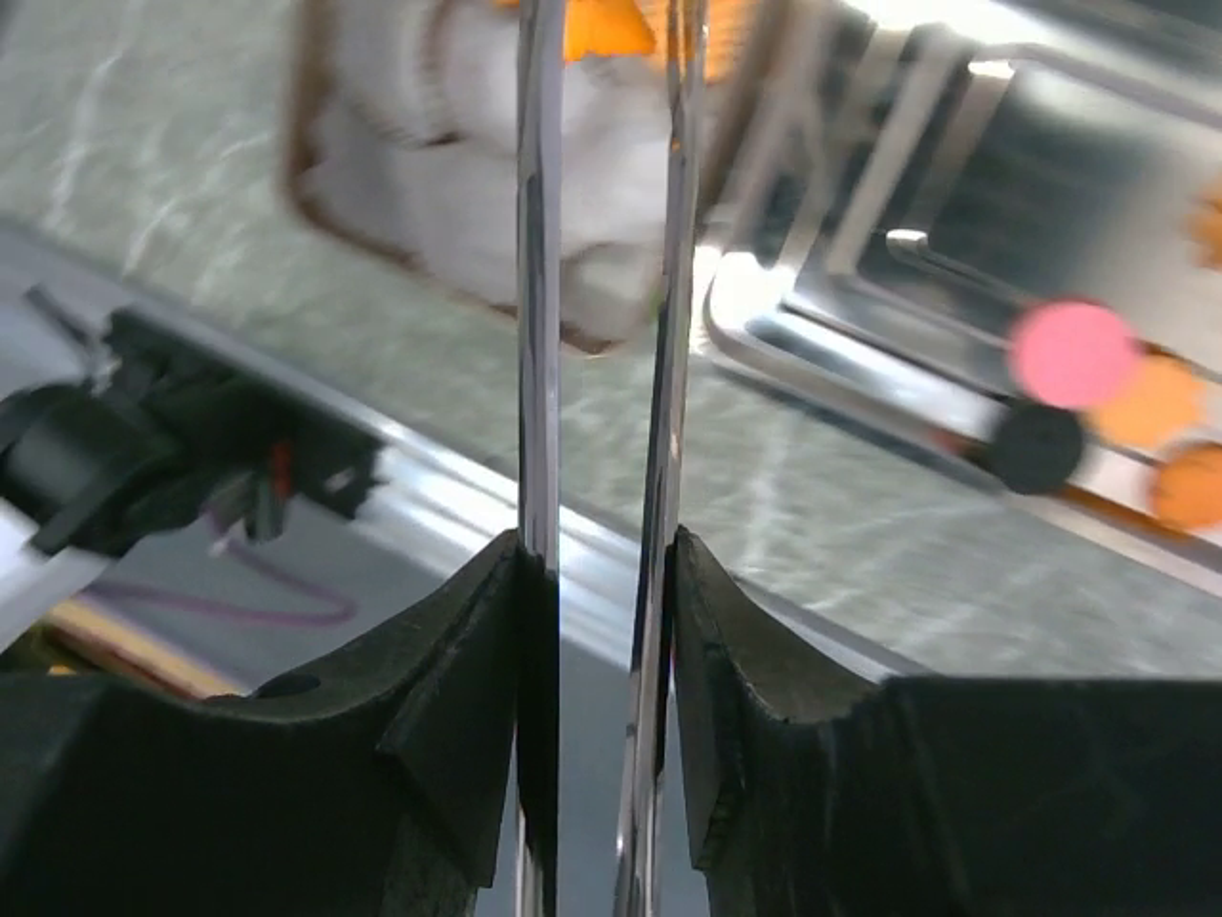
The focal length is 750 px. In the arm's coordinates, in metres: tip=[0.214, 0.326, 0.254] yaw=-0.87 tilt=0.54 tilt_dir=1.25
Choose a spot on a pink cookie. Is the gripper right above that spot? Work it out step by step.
Pink cookie: at (1075, 352)
Spot straight below the gripper: (769, 295)
Error right in the picture ~ 0.133 m
Error up in the picture ~ -0.013 m
Picture right, in the arm's axes = (cos(yaw), sin(yaw)) = (cos(-0.87), sin(-0.87)) = (0.645, -0.764)
Picture up, in the arm's axes = (-sin(yaw), cos(yaw)) = (0.764, 0.645)
Move = error right * picture right + error up * picture up = 0.133 * (0.645, -0.764) + (-0.013) * (0.764, 0.645) = (0.076, -0.110) m
New position = tip + move = (0.214, 0.326) + (0.076, -0.110) = (0.290, 0.216) m
Length of the move = sqrt(0.076**2 + (-0.110)**2) = 0.134 m
Lined up (within 0.02 m)? 0.134 >= 0.02, so no
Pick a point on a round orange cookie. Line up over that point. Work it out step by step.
Round orange cookie: at (1186, 495)
Spot straight below the gripper: (769, 295)
Error right in the picture ~ 0.193 m
Error up in the picture ~ -0.077 m
Picture right, in the arm's axes = (cos(yaw), sin(yaw)) = (cos(-0.87), sin(-0.87)) = (0.645, -0.764)
Picture up, in the arm's axes = (-sin(yaw), cos(yaw)) = (0.764, 0.645)
Move = error right * picture right + error up * picture up = 0.193 * (0.645, -0.764) + (-0.077) * (0.764, 0.645) = (0.066, -0.197) m
New position = tip + move = (0.214, 0.326) + (0.066, -0.197) = (0.280, 0.129) m
Length of the move = sqrt(0.066**2 + (-0.197)**2) = 0.208 m
Lined up before moving (within 0.02 m)? 0.208 >= 0.02, so no
